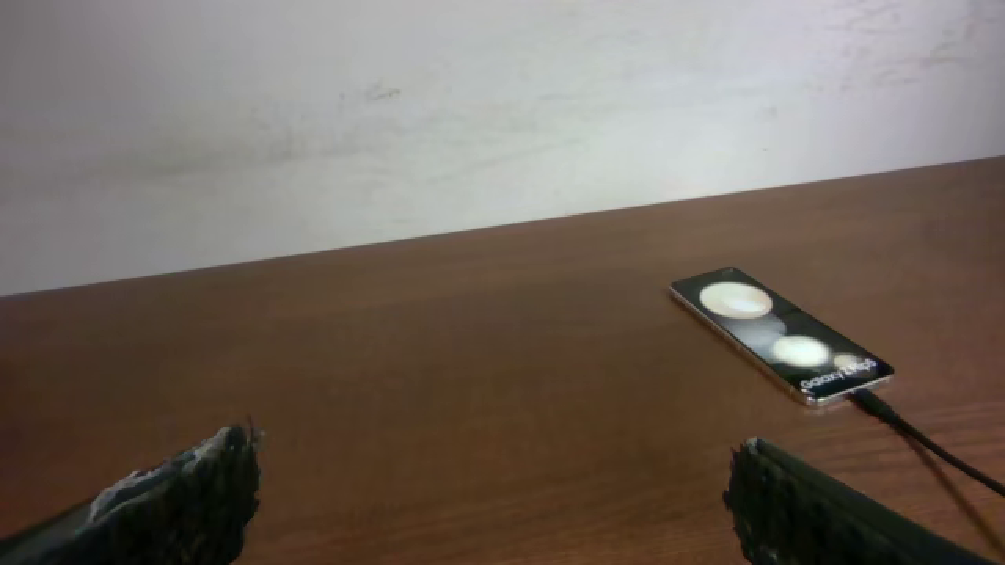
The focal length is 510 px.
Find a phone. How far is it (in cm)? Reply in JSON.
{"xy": [822, 366], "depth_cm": 34.9}
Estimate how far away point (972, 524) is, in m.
0.251
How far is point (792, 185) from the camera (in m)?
0.649
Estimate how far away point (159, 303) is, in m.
0.542
